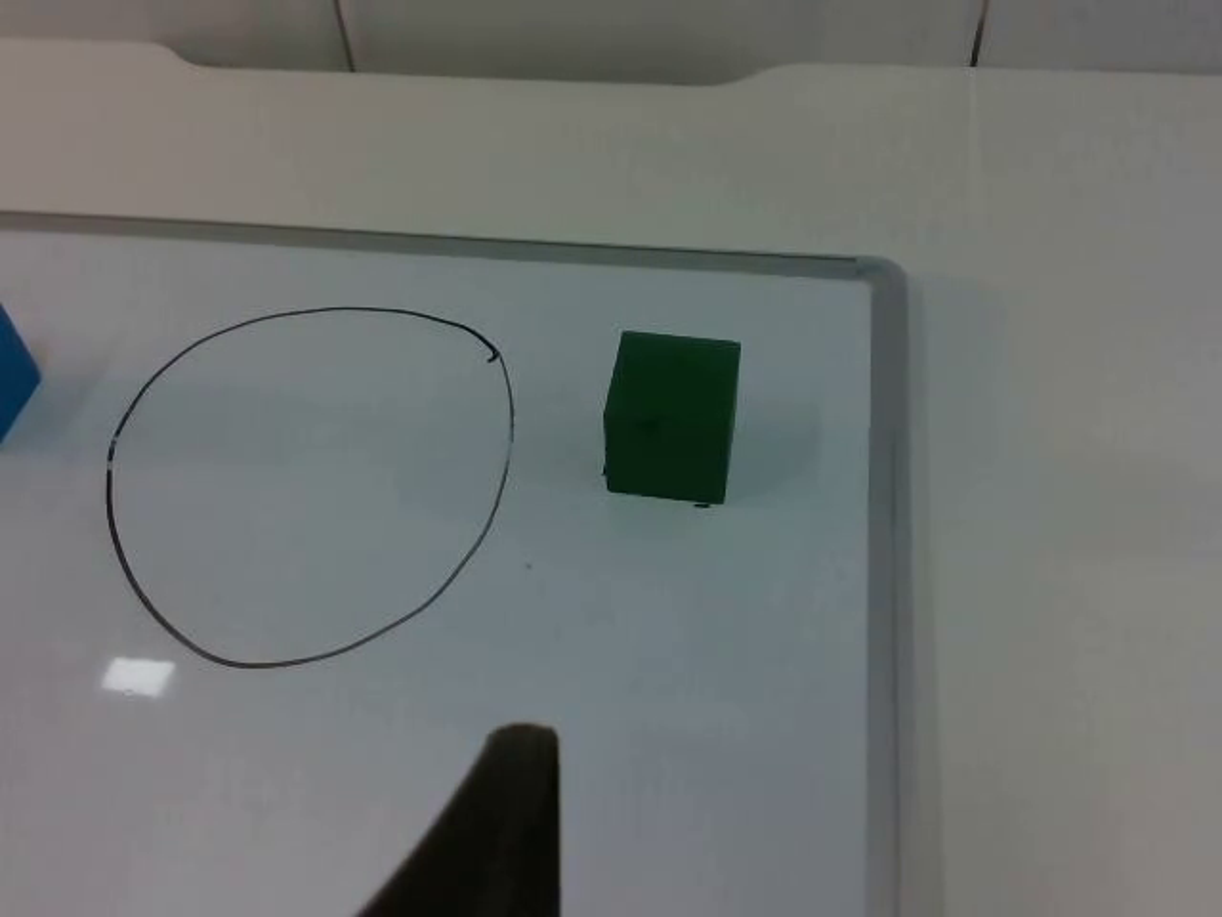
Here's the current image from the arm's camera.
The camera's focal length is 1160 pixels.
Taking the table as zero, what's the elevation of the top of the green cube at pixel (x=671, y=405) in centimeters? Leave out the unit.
5.5
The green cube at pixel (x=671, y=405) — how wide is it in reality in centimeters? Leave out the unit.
5.0
